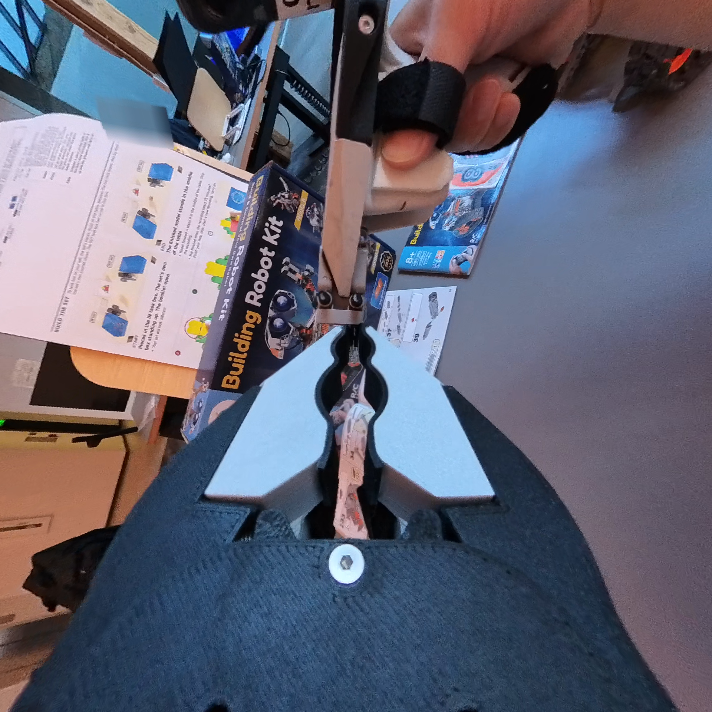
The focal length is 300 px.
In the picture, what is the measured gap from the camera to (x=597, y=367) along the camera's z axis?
258 millimetres

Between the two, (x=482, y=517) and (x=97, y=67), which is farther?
(x=97, y=67)

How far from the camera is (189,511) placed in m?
0.062

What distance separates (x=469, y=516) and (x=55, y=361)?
172.5 centimetres

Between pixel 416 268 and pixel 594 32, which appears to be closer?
pixel 594 32

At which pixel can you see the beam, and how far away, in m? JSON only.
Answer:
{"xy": [339, 316], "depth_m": 0.150}

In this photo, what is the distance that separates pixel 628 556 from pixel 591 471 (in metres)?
0.059

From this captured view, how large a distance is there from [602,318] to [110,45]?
349.3cm

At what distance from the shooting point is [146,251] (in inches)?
15.23

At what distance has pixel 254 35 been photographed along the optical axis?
185.5 cm

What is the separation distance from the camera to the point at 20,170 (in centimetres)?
37.4

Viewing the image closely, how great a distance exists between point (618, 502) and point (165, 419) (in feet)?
5.559

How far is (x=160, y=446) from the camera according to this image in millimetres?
4506

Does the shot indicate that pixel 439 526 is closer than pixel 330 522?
Yes

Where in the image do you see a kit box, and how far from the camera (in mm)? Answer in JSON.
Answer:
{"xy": [269, 269], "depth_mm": 340}

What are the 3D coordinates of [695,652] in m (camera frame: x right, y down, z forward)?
(0.215, 0.188, 0.189)

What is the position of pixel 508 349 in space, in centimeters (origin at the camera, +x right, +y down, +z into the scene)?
(16.2, -0.7, 31.7)

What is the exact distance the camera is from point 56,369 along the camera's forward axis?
4.076 ft

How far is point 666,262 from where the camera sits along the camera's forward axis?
24.2cm
